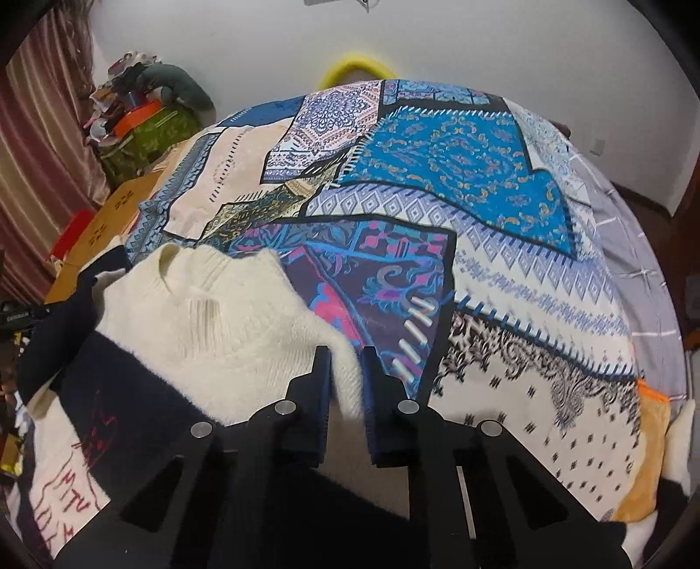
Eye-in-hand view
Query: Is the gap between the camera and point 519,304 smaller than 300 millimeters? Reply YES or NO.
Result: YES
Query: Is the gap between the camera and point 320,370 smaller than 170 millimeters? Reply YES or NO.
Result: YES
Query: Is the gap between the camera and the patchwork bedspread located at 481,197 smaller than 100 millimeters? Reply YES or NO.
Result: NO
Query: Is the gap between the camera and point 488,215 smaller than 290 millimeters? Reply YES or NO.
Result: YES
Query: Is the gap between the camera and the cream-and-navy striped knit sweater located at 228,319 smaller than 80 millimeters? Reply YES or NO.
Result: NO
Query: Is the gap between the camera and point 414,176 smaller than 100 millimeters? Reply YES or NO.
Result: NO
